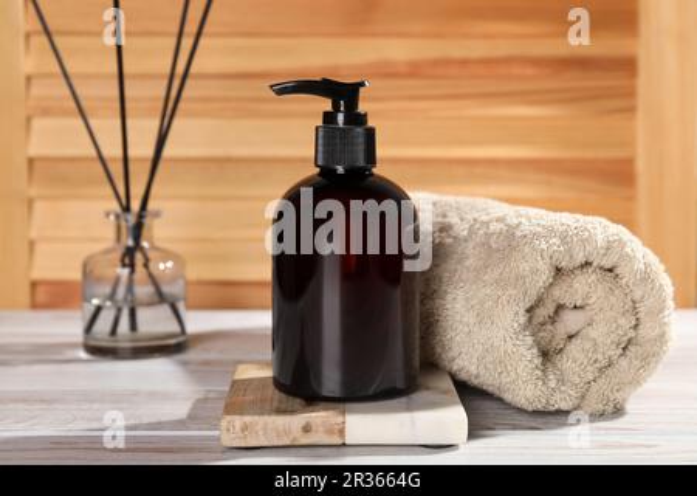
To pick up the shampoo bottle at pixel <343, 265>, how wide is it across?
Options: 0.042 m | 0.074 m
0.074 m
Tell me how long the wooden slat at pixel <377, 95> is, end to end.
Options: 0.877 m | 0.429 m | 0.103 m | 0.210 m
0.429 m
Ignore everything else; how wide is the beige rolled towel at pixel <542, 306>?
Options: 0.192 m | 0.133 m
0.133 m
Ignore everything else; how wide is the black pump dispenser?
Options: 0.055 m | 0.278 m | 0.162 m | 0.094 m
0.055 m
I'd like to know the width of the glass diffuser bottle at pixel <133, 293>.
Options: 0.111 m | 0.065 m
0.065 m
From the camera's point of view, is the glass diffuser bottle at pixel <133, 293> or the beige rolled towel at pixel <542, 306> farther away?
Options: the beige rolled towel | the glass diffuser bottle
the glass diffuser bottle
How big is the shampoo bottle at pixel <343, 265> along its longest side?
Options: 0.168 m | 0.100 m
0.168 m
